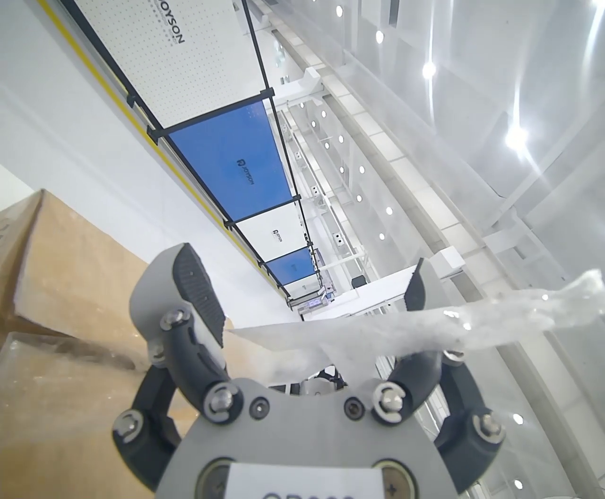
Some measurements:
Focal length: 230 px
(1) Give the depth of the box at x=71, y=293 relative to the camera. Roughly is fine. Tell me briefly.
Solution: Looks like 15 cm.
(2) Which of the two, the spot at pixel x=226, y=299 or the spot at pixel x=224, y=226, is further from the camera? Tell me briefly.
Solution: the spot at pixel x=224, y=226
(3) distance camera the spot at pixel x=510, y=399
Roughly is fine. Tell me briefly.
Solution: Maybe 438 cm.
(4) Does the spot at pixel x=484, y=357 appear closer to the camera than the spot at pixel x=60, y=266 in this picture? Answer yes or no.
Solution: No.
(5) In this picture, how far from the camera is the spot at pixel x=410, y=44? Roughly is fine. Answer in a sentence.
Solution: I'd estimate 424 cm.
